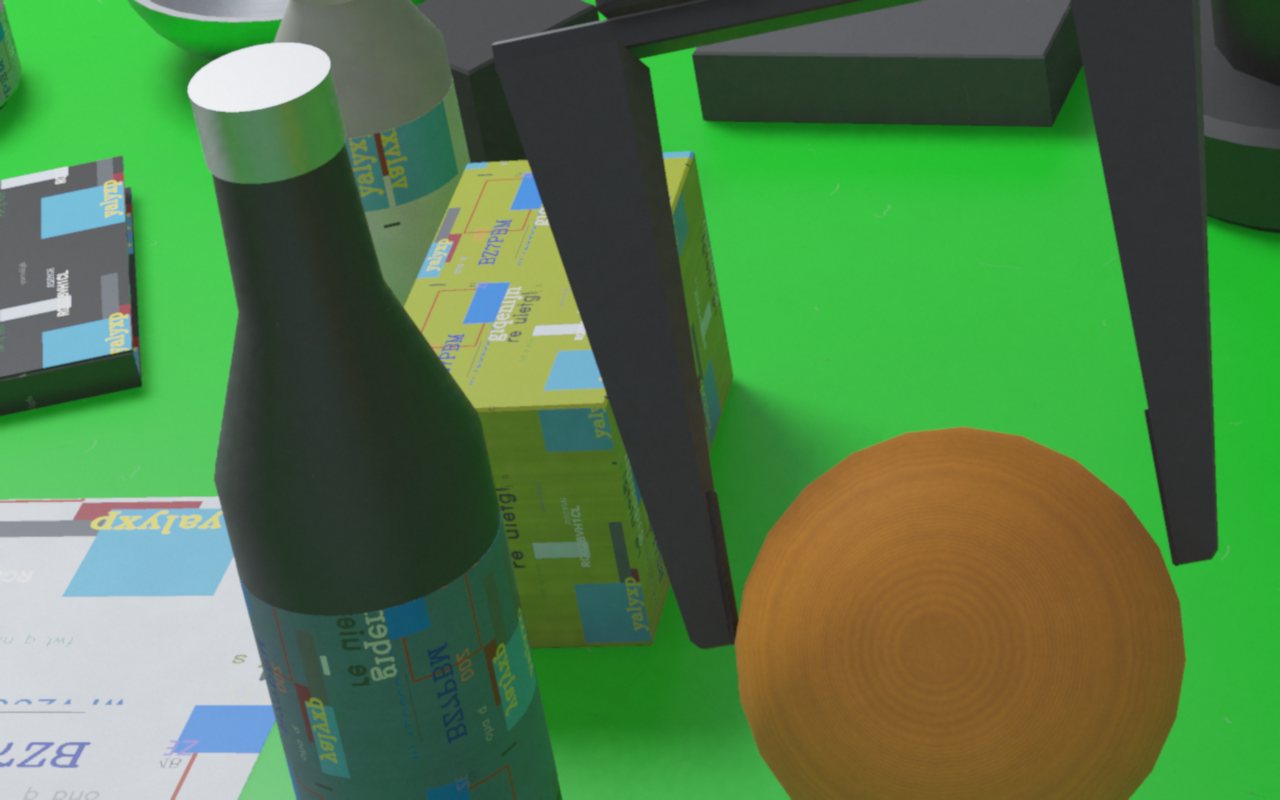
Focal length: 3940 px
How far is the box near (901, 67) to the bottle near (355, 476)? Roughly is fine. Say it as you would aloud.
Forty-four centimetres
Check if the box near (901, 67) is closer to camera than the bottle near (355, 476). Reply YES or NO.
NO
Can you tell how far the surface at (549, 318) is from the camera? Roughly is fine. Say it as you would aloud.
One hundred three centimetres
Report the depth value at the surface at (44, 594). Roughly is fine. Say it as you would aloud.
One hundred nine centimetres
From this vantage point, how far off is the surface at (713, 375)? Roughly is fine. Say it as you would aloud.
One hundred eleven centimetres
What is the Euclidean distance between the surface at (713, 375) and the surface at (549, 318)? Roughly is fine. Say it as you would aloud.
Nine centimetres
If you measured straight from the surface at (145, 619) to the surface at (426, 318) with a ruler, what would you get? Roughly is fine. Say it as you would aloud.
Twelve centimetres
